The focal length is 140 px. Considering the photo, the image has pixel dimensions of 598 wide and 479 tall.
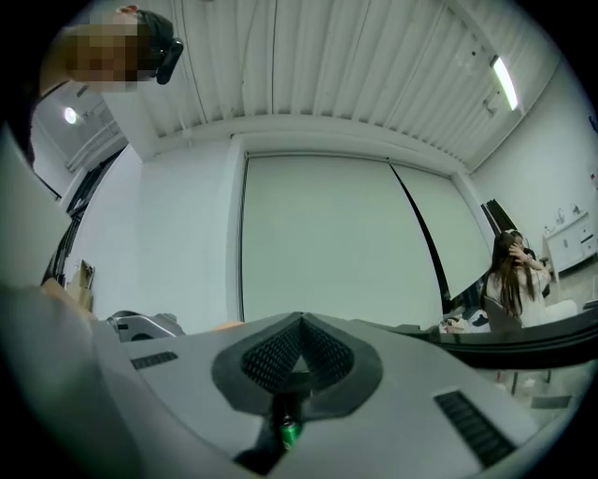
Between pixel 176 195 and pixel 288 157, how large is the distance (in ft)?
3.60

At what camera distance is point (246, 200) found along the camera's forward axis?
42.67 inches

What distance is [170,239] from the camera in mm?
762

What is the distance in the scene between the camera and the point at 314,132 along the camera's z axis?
1.26m

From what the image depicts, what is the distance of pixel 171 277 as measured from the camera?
0.68 metres

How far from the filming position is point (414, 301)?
0.91 m

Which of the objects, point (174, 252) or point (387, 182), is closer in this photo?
point (174, 252)

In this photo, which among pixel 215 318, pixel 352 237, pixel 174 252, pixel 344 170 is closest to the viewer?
pixel 215 318

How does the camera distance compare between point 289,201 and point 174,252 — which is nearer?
point 174,252

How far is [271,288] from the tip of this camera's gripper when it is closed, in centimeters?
80.3

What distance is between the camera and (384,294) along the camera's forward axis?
2.988 ft

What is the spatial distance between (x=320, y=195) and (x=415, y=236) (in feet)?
3.29

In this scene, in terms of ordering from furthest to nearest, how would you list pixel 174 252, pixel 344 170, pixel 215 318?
pixel 344 170 > pixel 174 252 > pixel 215 318

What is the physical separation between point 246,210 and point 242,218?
7.3cm

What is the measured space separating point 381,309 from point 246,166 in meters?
1.67

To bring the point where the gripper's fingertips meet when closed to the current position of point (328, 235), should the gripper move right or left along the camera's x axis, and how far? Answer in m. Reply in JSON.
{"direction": "right", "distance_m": 0.219}

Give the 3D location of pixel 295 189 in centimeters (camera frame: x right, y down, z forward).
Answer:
(-3.7, -43.5, 117.6)

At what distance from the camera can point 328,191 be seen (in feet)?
3.97

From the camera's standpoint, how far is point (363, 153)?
147.6 cm

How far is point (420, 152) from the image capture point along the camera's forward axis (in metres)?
1.49

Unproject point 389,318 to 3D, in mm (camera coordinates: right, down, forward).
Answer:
(641, 567, 839)

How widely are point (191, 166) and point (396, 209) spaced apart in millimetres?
2010

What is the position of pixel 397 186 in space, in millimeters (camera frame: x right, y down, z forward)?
(1127, -615, 1384)

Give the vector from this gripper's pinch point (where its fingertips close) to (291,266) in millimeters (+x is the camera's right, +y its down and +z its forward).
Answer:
(-46, 121, 815)

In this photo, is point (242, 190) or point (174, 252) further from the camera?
point (242, 190)

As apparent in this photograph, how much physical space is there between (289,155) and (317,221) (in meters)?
0.82

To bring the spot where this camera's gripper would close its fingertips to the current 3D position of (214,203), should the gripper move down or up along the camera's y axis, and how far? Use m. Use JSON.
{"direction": "up", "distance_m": 0.306}
